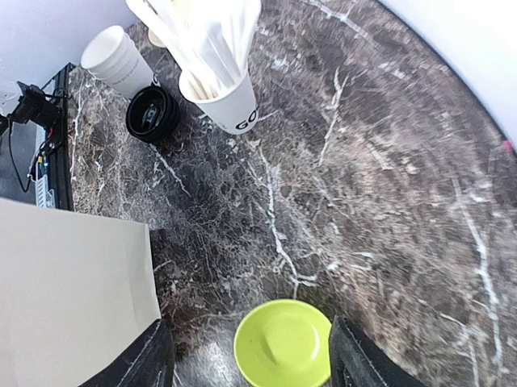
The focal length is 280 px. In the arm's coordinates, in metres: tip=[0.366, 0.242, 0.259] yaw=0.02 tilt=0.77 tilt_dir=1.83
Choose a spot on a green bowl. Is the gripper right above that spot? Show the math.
Green bowl: at (283, 343)
Spot straight below the gripper: (298, 293)
Error right in the picture ~ -0.019 m
Error up in the picture ~ -0.062 m
Picture right, in the arm's axes = (cos(yaw), sin(yaw)) = (cos(0.02), sin(0.02)) = (1.000, 0.020)
Picture up, in the arm's axes = (-sin(yaw), cos(yaw)) = (-0.020, 1.000)
Move = error right * picture right + error up * picture up = -0.019 * (1.000, 0.020) + (-0.062) * (-0.020, 1.000) = (-0.018, -0.062) m
Target = tip + move = (0.366, 0.242) + (-0.018, -0.062) = (0.348, 0.180) m
Distance to move = sqrt((-0.018)**2 + (-0.062)**2) = 0.065 m
Lined up (within 0.02 m)? 0.065 >= 0.02, so no
